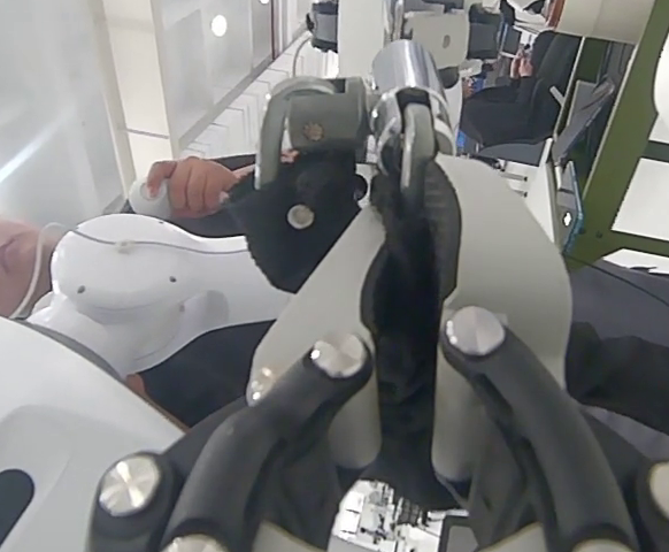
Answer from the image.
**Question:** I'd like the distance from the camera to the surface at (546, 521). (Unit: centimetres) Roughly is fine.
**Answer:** 6 cm

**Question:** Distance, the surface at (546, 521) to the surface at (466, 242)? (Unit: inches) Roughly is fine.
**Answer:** 2 in

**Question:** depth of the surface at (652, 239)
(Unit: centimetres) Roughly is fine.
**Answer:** 72 cm

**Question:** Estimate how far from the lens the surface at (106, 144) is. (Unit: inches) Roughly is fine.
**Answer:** 221 in

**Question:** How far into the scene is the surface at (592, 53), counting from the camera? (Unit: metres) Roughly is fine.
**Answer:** 0.86 m

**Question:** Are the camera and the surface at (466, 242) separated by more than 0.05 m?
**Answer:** Yep

